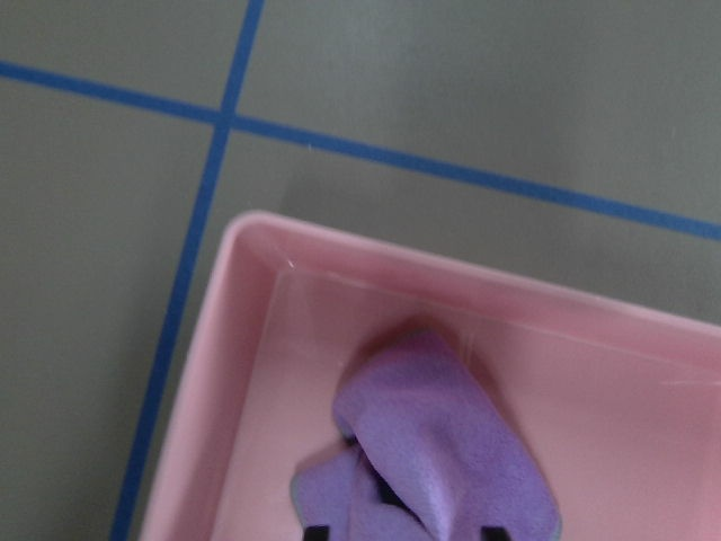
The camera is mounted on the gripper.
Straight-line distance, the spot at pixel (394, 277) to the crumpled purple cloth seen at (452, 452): 9.4 centimetres.
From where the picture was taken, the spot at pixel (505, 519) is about 27.0 centimetres away.
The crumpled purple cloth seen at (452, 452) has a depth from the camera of 26.2 centimetres.
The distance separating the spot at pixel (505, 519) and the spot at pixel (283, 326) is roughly 16.3 centimetres.
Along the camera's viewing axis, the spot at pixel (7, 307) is 32.1 centimetres out.
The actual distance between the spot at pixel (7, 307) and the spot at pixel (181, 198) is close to 12.5 centimetres.
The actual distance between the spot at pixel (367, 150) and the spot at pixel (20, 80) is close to 23.0 centimetres.
